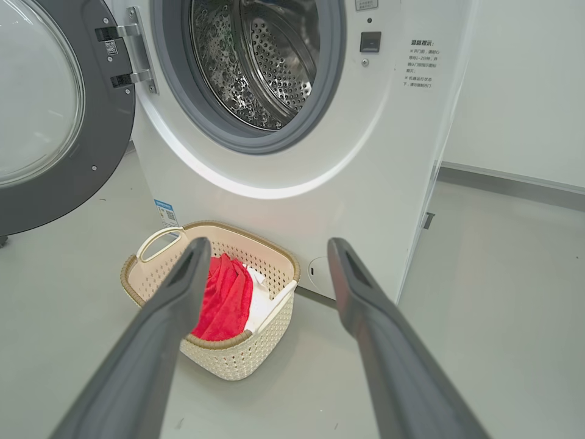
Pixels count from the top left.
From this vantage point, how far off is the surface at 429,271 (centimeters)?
68.8 centimeters
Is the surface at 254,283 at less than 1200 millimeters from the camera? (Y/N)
Y
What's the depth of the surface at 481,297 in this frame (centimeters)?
62.3 centimeters
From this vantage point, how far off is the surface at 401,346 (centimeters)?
7.2 centimeters
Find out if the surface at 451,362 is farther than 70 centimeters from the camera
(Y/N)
N
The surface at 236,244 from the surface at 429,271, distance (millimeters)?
431 millimeters
